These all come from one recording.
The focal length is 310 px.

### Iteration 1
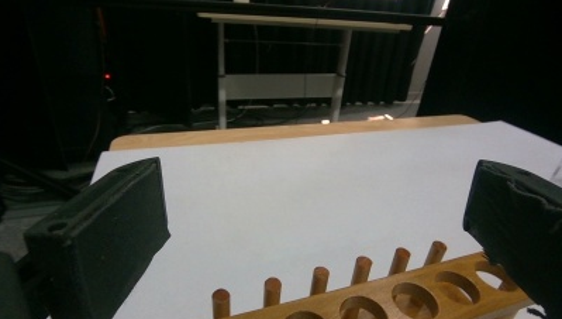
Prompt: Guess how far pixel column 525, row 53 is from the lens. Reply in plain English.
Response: The camera is separated from pixel column 525, row 53 by 1.129m.


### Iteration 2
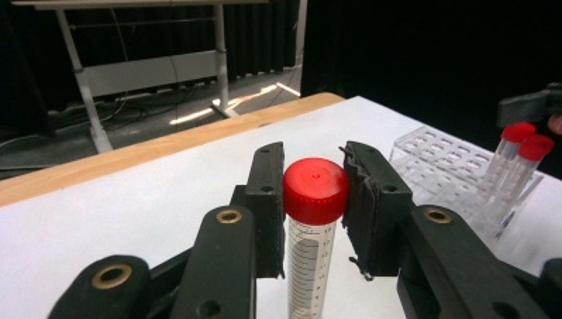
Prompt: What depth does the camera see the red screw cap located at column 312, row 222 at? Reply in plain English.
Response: The red screw cap located at column 312, row 222 sits 0.089m from the camera.

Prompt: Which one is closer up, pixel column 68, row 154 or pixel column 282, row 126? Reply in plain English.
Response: Of pixel column 68, row 154 and pixel column 282, row 126, the one in front from the camera's view is pixel column 282, row 126.


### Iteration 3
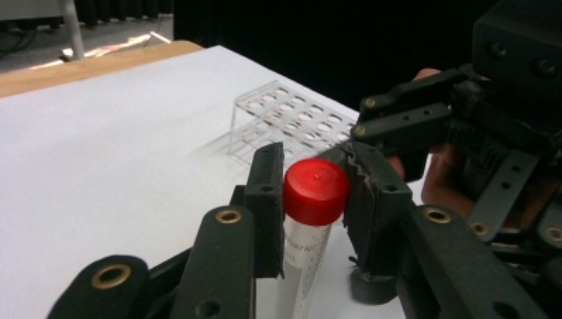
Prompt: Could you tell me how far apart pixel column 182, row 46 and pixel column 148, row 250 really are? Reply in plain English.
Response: The distance of pixel column 182, row 46 from pixel column 148, row 250 is about 0.490m.

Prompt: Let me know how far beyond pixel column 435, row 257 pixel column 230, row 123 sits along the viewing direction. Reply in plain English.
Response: The difference in camera distance, pixel column 230, row 123 minus pixel column 435, row 257, is 0.355m.

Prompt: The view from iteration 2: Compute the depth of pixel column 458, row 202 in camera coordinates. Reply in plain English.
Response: Relative to the camera, pixel column 458, row 202 sits at a depth of 0.365m.


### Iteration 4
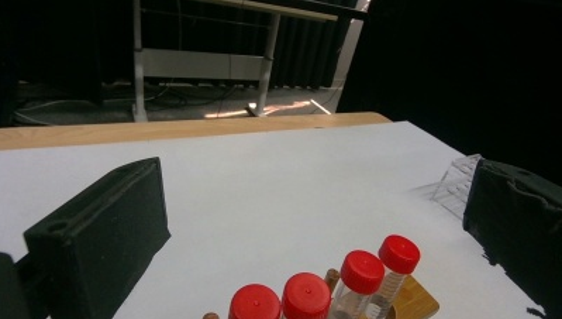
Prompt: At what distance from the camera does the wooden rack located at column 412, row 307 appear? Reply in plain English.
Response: From the lens, the wooden rack located at column 412, row 307 is about 0.195m away.


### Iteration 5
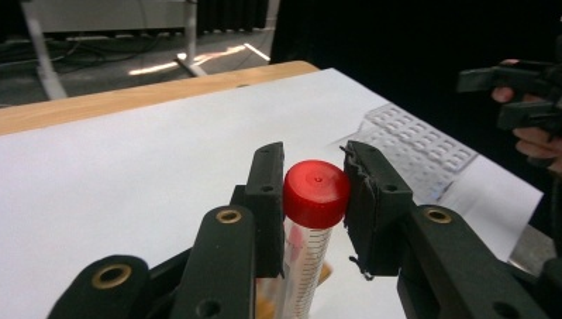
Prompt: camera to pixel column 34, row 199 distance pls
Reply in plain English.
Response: Pixel column 34, row 199 has a depth from the camera of 0.319m.

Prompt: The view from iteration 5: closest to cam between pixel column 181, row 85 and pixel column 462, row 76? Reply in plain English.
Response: Measured from the camera, the closer of pixel column 181, row 85 and pixel column 462, row 76 is pixel column 462, row 76.

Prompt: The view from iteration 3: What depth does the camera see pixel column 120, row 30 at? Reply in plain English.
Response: In camera coordinates, pixel column 120, row 30 has a depth of 2.074m.

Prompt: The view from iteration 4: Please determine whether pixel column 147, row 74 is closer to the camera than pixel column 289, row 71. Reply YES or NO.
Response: YES.

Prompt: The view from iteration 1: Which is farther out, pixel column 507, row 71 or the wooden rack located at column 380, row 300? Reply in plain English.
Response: Between pixel column 507, row 71 and the wooden rack located at column 380, row 300, the object deeper in the scene is pixel column 507, row 71.

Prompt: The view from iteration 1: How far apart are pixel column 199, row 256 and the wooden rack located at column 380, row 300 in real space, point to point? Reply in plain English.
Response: The Euclidean distance from pixel column 199, row 256 to the wooden rack located at column 380, row 300 measures 0.180m.

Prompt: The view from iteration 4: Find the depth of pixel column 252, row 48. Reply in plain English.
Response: The camera sees pixel column 252, row 48 at a depth of 2.225m.

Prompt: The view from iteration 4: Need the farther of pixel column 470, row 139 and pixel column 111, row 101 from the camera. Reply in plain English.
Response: Between pixel column 470, row 139 and pixel column 111, row 101, the object deeper in the scene is pixel column 111, row 101.

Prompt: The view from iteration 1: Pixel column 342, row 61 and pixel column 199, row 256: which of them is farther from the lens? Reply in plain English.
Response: Between pixel column 342, row 61 and pixel column 199, row 256, the greater distance from the camera belongs to pixel column 342, row 61.

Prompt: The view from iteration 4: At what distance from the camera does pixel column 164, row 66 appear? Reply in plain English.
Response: Pixel column 164, row 66 sits 1.703m from the camera.

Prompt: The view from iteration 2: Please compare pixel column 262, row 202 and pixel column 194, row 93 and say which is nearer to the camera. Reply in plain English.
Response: The nearer to the camera, of pixel column 262, row 202 and pixel column 194, row 93, is pixel column 262, row 202.

